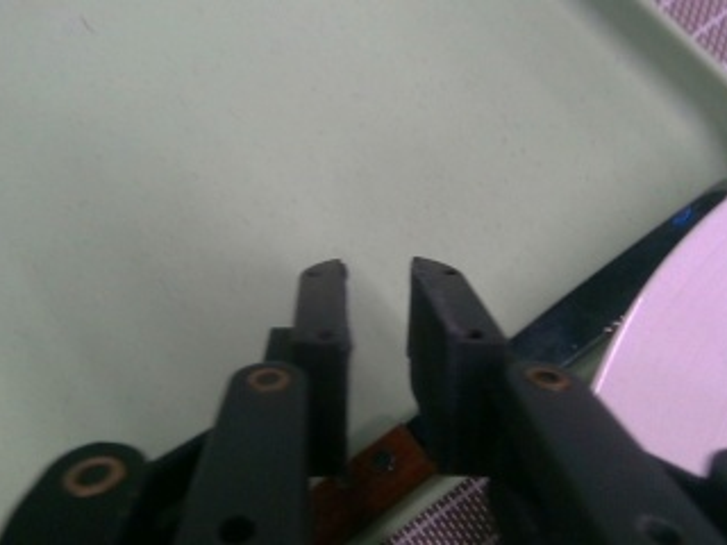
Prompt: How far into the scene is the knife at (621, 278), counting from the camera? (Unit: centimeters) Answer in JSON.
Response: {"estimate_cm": 13.8}

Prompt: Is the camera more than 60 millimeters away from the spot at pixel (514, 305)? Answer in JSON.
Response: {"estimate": true}

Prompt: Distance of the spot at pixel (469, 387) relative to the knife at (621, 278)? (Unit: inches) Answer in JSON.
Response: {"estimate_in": 3.3}

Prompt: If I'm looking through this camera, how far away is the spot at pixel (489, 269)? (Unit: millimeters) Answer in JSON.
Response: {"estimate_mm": 140}

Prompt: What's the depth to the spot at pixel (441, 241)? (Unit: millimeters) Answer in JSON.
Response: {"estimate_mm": 142}

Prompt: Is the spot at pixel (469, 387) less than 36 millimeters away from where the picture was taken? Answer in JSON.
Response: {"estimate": false}

